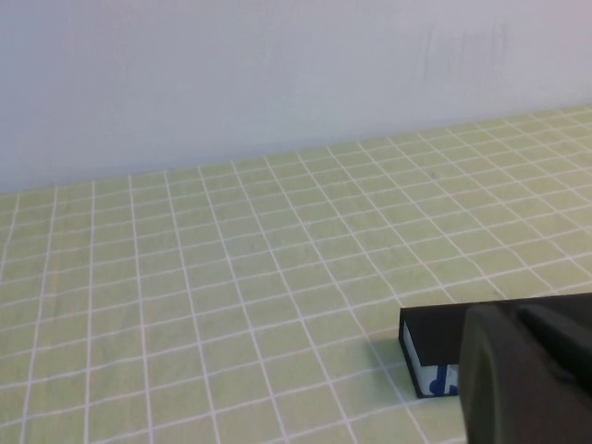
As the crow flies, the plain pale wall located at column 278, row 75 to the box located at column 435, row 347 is 46 cm.
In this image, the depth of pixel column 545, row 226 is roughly 63 cm.
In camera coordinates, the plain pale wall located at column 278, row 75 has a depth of 76 cm.
